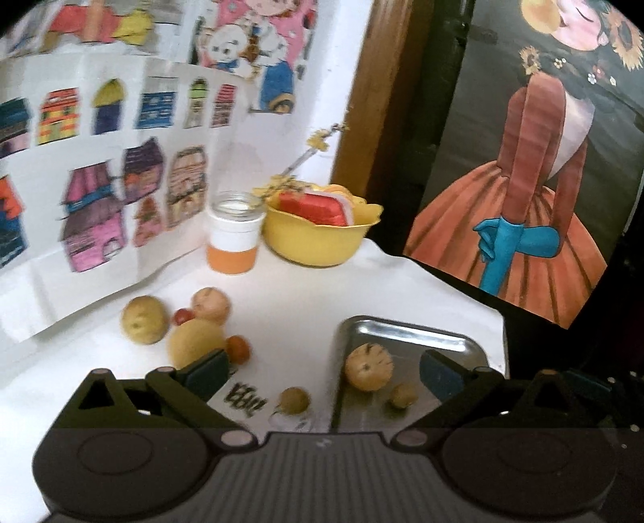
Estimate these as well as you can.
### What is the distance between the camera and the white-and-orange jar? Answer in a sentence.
Its depth is about 396 millimetres.

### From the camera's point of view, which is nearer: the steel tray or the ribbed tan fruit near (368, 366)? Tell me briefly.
the ribbed tan fruit

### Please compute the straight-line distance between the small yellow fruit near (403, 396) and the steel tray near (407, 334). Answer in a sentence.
The distance is about 115 millimetres.

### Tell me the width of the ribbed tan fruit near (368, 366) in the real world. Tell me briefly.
Best guess: 52 millimetres.

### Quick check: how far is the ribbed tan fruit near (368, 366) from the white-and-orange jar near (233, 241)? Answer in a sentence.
The distance is about 244 millimetres.

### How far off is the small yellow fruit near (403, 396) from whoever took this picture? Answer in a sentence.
The depth is 288 millimetres.

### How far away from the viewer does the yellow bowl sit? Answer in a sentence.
It's roughly 442 millimetres from the lens.

